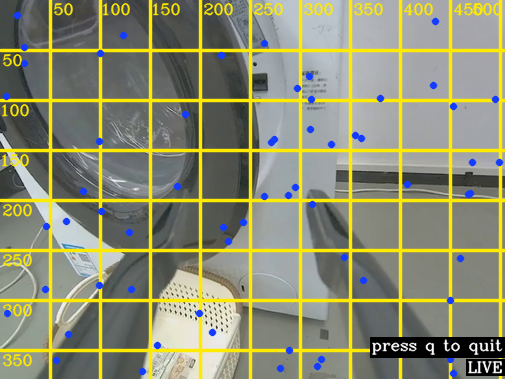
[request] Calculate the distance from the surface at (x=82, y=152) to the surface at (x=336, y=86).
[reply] 16.9 inches
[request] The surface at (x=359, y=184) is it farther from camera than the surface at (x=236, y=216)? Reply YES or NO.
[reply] YES
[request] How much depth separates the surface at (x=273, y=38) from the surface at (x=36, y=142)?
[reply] 5.2 inches
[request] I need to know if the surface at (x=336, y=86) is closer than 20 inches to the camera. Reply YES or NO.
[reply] YES
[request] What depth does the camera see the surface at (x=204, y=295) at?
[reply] 22.6 inches
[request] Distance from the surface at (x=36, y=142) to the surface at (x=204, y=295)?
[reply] 15.9 inches
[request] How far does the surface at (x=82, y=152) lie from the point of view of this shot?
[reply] 19.7 inches
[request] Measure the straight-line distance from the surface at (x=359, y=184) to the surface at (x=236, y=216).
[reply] 29.5 inches
